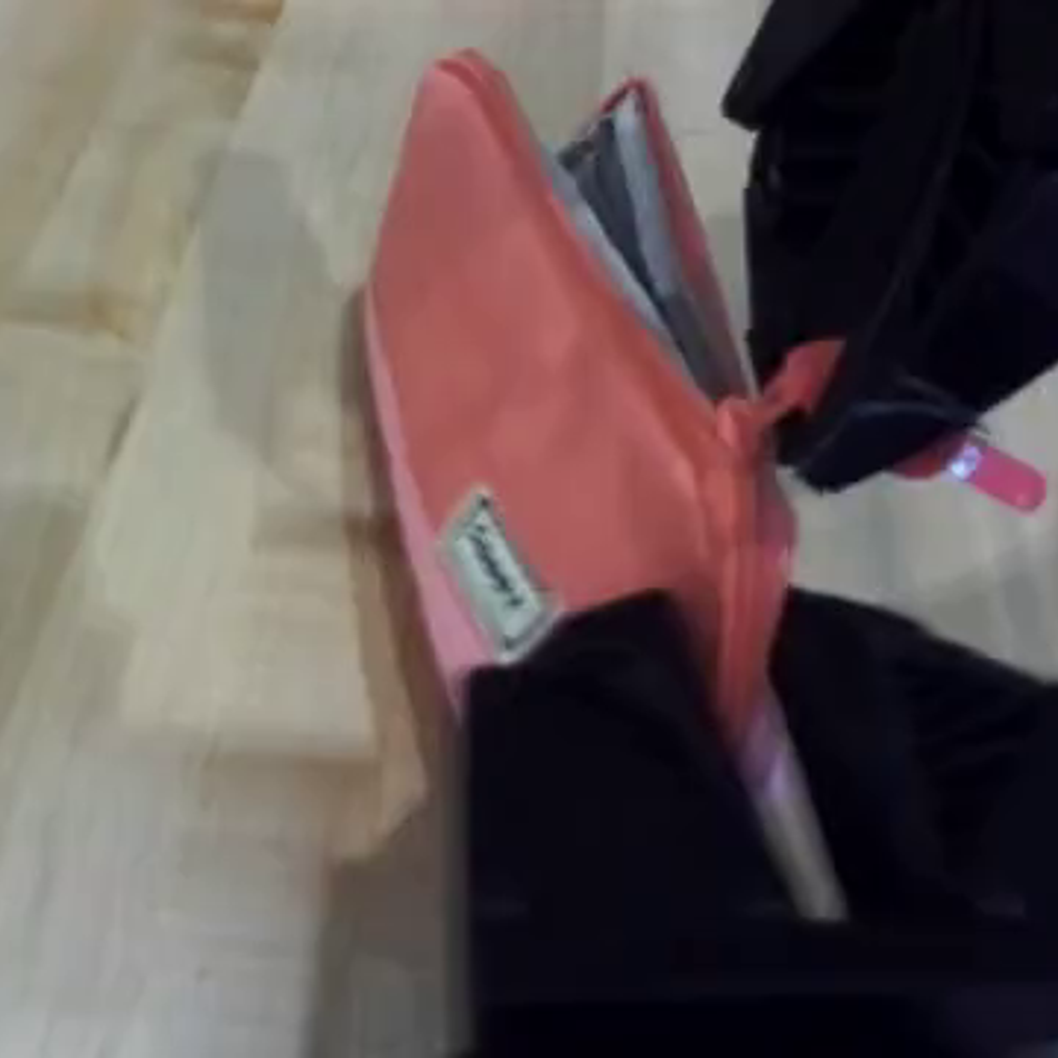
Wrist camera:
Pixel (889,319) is 17 cm above the table.
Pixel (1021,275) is 18 cm above the table.
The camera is 26 cm above the table.
